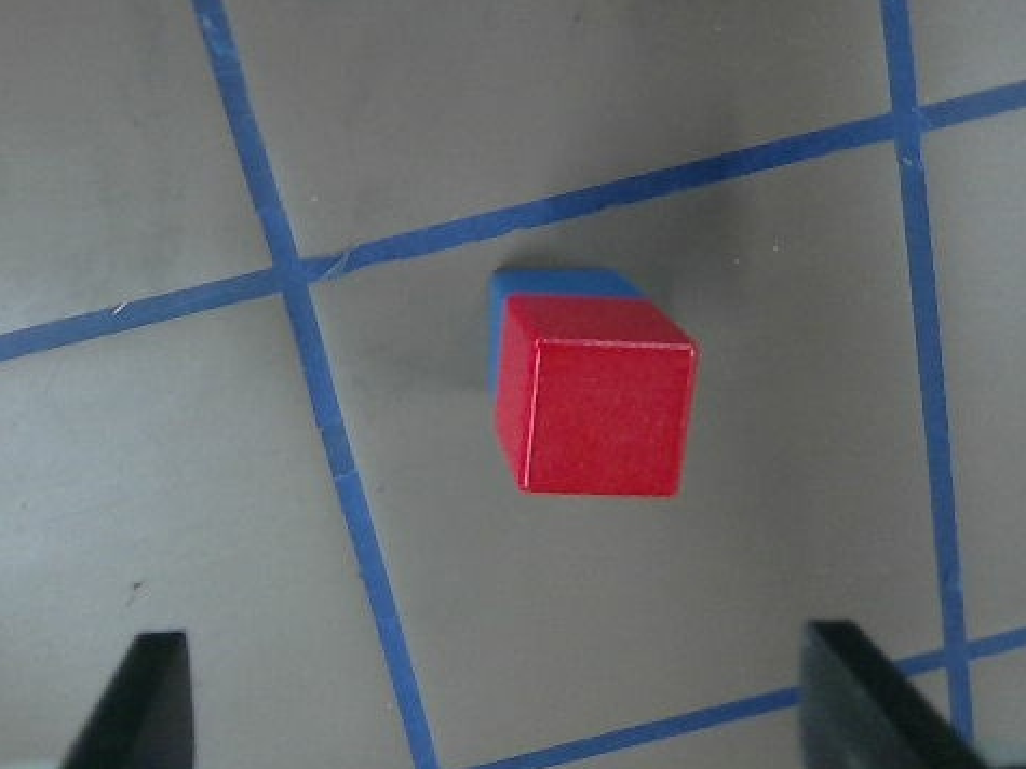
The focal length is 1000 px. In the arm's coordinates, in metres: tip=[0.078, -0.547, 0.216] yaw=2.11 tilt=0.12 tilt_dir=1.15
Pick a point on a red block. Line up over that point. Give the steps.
Red block: pixel (595, 379)
Spot straight below the gripper: (407, 320)
Error right in the image: about 0.049 m
Error up in the image: about 0.003 m
Image right, in the arm's axes = (cos(yaw), sin(yaw)) = (cos(2.11), sin(2.11)) = (-0.513, 0.858)
Image up, in the arm's axes = (-sin(yaw), cos(yaw)) = (-0.858, -0.513)
Move = error right * image right + error up * image up = 0.049 * (-0.513, 0.858) + 0.003 * (-0.858, -0.513) = (-0.028, 0.041) m
Goal = tip + move = (0.078, -0.547) + (-0.028, 0.041) = (0.050, -0.506) m
Length of the move = sqrt((-0.028)^2 + 0.041^2) = 0.050 m
Lined up to begin with (within 0.02 m)? 0.050 >= 0.02, so no
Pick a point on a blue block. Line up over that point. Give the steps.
Blue block: pixel (508, 281)
Spot straight below the gripper: (407, 320)
Error right in the image: about 0.036 m
Error up in the image: about 0.017 m
Image right, in the arm's axes = (cos(yaw), sin(yaw)) = (cos(2.11), sin(2.11)) = (-0.513, 0.858)
Image up, in the arm's axes = (-sin(yaw), cos(yaw)) = (-0.858, -0.513)
Move = error right * image right + error up * image up = 0.036 * (-0.513, 0.858) + 0.017 * (-0.858, -0.513) = (-0.033, 0.022) m
Goal = tip + move = (0.078, -0.547) + (-0.033, 0.022) = (0.045, -0.525) m
Length of the move = sqrt((-0.033)^2 + 0.022^2) = 0.040 m
Lined up to begin with (within 0.02 m)? 0.040 >= 0.02, so no
